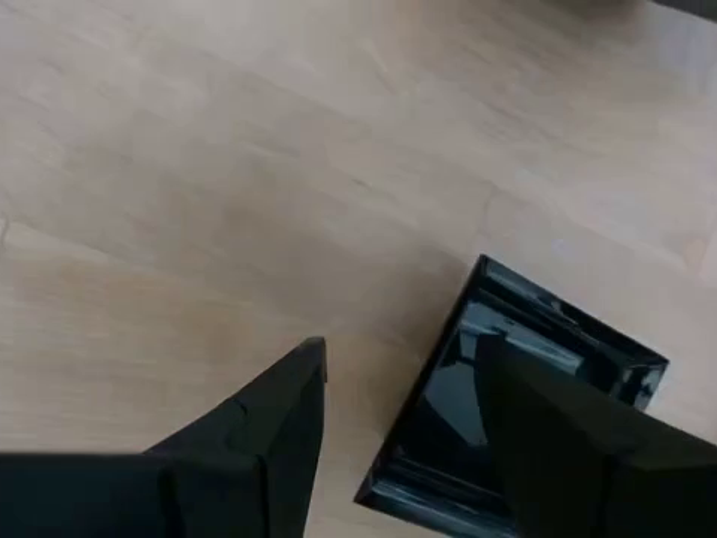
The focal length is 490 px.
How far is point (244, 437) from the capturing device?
0.061 m

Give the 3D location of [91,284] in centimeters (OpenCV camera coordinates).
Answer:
(-6.0, 0.4, 10.7)

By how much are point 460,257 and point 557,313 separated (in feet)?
0.101

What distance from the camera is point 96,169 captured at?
0.104 m

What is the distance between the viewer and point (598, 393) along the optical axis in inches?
2.98

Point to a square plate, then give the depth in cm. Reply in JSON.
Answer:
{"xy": [454, 401], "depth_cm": 12.9}

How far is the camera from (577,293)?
5.53 inches

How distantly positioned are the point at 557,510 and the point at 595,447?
1.6 cm

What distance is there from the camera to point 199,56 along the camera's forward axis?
10.6 cm

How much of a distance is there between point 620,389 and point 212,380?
113 mm

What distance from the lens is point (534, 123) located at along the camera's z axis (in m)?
0.129

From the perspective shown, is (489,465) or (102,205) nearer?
(102,205)

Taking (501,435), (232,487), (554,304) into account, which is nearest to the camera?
(232,487)

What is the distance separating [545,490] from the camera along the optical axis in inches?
2.94

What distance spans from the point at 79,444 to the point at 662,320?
16.5 cm

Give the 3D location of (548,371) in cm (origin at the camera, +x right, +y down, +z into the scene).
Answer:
(3.3, 1.8, 8.5)

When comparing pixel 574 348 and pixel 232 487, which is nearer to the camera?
pixel 232 487

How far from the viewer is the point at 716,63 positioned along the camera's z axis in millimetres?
142
